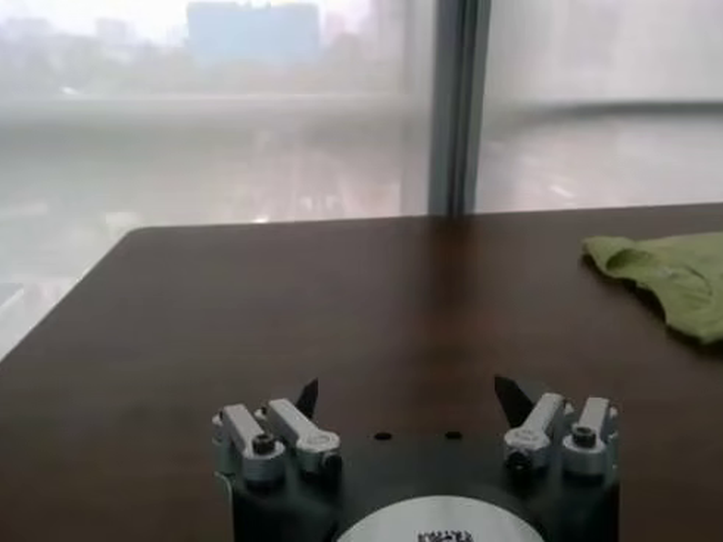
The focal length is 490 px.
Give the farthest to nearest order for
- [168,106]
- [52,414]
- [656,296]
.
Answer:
[168,106], [656,296], [52,414]

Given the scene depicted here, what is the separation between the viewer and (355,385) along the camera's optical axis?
39.5cm

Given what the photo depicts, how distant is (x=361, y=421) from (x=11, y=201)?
78.4 centimetres

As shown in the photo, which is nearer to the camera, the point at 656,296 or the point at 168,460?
the point at 168,460

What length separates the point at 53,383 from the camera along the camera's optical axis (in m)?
0.409

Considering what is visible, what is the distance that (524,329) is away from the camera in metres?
0.459

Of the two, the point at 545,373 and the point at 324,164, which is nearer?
the point at 545,373

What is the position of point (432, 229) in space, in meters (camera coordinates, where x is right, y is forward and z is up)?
(0.103, 0.696, 0.060)

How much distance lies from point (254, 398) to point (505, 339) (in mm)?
230

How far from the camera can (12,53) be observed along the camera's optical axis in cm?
74.8

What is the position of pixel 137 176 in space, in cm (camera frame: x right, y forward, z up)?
(-38.1, 84.9, 16.2)

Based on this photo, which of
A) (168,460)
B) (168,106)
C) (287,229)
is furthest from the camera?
(168,106)

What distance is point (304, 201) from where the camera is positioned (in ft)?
2.989

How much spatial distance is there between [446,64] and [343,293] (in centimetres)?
53.4

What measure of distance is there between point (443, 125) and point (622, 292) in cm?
49.6

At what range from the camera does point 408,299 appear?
0.518 meters

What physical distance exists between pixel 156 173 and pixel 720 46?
1.058 meters

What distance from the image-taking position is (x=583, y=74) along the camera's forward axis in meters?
0.881

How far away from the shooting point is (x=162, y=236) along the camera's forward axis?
0.704 meters

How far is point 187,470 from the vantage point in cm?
32.2

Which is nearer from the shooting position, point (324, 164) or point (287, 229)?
point (287, 229)

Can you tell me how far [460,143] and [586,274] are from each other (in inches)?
16.98

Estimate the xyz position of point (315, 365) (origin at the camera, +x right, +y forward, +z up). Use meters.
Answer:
(-0.039, 0.419, -0.081)
